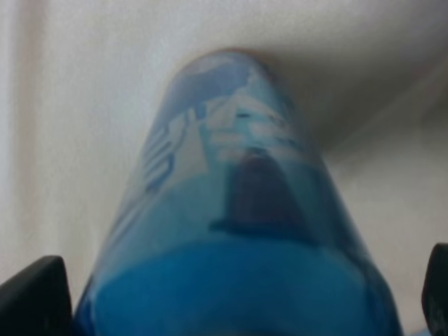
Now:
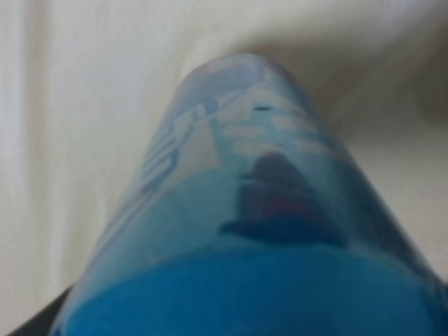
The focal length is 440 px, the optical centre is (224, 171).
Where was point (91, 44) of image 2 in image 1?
[87, 73]
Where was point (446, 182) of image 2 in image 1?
out of view
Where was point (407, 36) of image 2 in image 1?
[416, 74]
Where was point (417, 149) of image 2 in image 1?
[421, 186]
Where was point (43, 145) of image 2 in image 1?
[34, 173]
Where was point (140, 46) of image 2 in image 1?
[140, 76]
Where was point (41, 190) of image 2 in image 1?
[31, 218]
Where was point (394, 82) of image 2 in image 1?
[401, 119]
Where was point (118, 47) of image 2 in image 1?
[116, 77]
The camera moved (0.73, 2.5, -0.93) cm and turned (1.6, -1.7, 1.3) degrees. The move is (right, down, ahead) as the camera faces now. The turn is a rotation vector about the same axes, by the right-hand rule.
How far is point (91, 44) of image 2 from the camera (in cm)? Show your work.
In image 1: (87, 73)
Lens distortion: small
Without the rotation = (87, 73) rotated by (-1.6, 1.7, -1.3) degrees = (100, 90)
Shift in y = 90 − 44 = 46 px
Pixels from centre = 90 − 171 = -81 px
Depth = (focal length × move down − pixels from centre × move ahead) ÷ shift = (440 × 2.5 − (-81) × (-0.93)) ÷ 46 = (1100 − 75.33) ÷ 46 = 1024.67 ÷ 46 = 22.3 cm
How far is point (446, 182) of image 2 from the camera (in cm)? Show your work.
In image 1: out of view, so can't triangulate
Depth ≈ 26.3 cm
